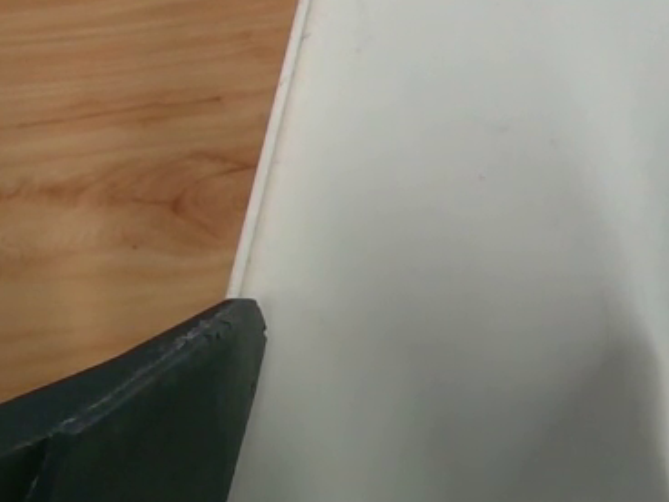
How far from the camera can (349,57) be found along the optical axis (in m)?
0.177

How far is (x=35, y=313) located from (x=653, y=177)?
0.319m

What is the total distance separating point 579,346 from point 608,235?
0.026 metres

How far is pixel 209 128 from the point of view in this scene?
438 mm

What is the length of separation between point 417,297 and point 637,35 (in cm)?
8.7

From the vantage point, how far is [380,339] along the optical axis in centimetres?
15.9

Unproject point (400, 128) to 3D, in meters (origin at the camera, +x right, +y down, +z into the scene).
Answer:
(0.015, -0.027, 0.173)

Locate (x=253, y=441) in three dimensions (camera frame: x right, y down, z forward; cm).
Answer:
(-1.4, 3.5, 15.3)

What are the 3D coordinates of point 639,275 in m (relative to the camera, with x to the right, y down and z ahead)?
(0.067, 0.005, 0.164)

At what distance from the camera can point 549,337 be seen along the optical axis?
160mm

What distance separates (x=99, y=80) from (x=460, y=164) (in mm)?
322

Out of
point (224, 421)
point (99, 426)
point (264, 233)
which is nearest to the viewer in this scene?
point (99, 426)

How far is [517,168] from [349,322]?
5.1cm

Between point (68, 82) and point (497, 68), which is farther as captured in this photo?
point (68, 82)

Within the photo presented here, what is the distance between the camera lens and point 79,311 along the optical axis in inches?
15.97

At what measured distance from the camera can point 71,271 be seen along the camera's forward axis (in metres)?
0.412

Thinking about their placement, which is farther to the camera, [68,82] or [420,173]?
[68,82]

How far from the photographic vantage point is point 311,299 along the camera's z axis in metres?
0.161

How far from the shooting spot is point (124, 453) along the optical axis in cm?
10.2

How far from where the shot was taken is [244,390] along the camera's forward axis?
14.8cm

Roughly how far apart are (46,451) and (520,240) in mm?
108

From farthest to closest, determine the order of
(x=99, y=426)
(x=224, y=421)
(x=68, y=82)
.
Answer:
(x=68, y=82)
(x=224, y=421)
(x=99, y=426)

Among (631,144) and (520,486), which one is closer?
(520,486)
